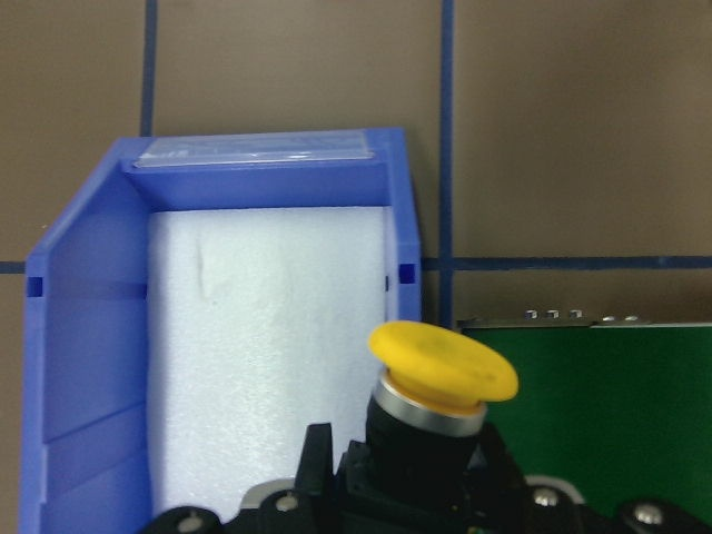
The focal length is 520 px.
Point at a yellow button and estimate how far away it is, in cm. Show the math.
Pixel: (443, 369)
Edge pixels: (371, 337), (508, 398)
Span in the image = √((508 - 371)² + (398 - 337)²) = 150 px
True span ≈ 3.9 cm
Distance = focal length × true span / span in the image = 520 × 3.9 / 150 = 13.5 cm
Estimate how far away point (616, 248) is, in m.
0.396
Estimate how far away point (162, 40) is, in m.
0.413
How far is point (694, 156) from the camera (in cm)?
40.0
